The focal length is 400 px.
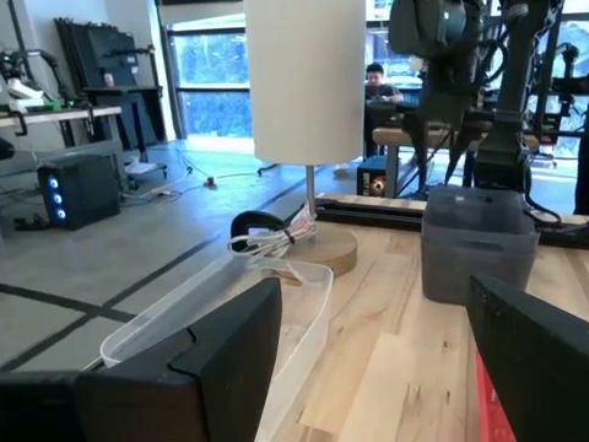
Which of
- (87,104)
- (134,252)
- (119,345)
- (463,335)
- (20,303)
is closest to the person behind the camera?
(119,345)

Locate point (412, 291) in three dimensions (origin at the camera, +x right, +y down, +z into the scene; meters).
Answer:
(0.163, 0.097, 0.532)

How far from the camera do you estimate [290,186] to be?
4225 millimetres

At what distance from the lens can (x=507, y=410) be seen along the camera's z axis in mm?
82

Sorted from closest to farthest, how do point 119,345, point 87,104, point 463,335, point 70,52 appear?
point 119,345, point 463,335, point 87,104, point 70,52

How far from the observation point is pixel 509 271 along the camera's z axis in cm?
42.7

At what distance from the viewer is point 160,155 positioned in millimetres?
5276

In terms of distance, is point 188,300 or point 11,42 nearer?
point 188,300

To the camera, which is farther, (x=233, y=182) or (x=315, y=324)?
(x=233, y=182)

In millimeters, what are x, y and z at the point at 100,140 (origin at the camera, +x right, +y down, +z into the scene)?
(-1777, -740, 3860)

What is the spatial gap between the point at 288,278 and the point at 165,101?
5126mm

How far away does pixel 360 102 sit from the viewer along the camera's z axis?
537 millimetres

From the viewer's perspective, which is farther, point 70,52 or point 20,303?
point 70,52

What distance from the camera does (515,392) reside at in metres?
0.078

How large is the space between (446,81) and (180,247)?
265.4cm

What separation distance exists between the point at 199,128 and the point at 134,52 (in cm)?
126.5

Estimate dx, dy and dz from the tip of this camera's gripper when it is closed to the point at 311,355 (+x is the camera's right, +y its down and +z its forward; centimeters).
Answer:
(-0.5, 11.4, 28.8)

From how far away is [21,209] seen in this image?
11.868ft

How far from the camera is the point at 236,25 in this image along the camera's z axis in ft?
16.125

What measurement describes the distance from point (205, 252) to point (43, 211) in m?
1.716

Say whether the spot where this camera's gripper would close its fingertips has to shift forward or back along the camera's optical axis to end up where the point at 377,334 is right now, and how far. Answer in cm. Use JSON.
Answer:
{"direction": "forward", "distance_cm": 34.2}

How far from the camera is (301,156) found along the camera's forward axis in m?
0.525

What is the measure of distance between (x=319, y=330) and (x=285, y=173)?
4.332 m

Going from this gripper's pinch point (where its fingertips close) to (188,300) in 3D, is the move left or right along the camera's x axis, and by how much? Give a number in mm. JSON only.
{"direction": "left", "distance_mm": 142}

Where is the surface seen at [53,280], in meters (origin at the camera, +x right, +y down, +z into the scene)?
(-1.429, 0.357, 2.517)

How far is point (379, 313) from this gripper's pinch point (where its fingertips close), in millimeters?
404

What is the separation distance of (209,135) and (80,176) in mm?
2363
